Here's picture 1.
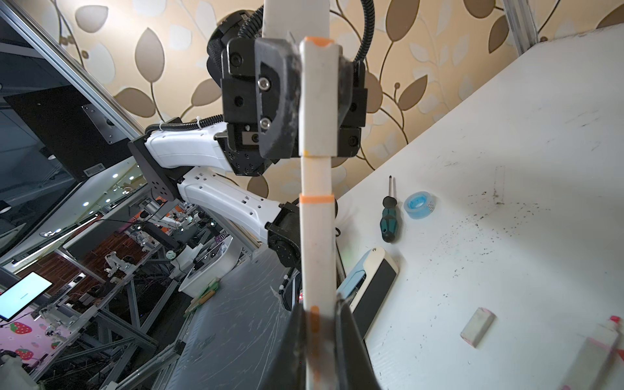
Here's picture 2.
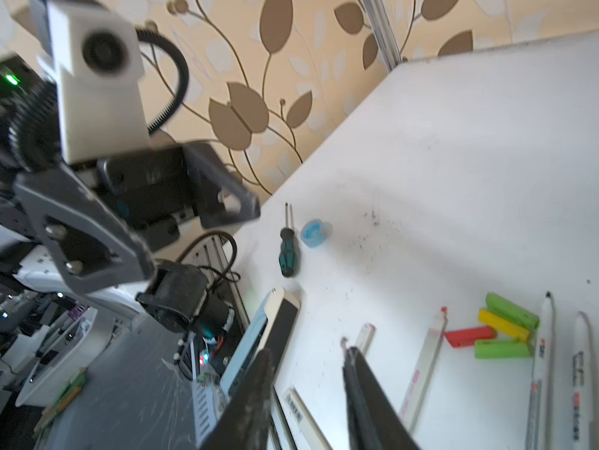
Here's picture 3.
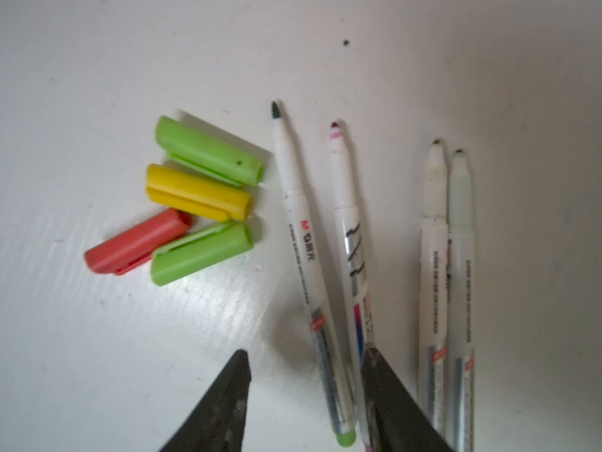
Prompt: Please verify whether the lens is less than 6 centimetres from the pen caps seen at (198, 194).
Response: No

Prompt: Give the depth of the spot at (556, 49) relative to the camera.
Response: 9.7 centimetres

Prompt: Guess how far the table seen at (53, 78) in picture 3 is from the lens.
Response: 10.4 centimetres

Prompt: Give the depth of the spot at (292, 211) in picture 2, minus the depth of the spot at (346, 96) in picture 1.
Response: 49.2 centimetres

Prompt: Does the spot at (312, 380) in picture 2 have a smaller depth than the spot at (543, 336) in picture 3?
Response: No

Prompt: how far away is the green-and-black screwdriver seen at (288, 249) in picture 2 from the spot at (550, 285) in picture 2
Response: 34.3 centimetres

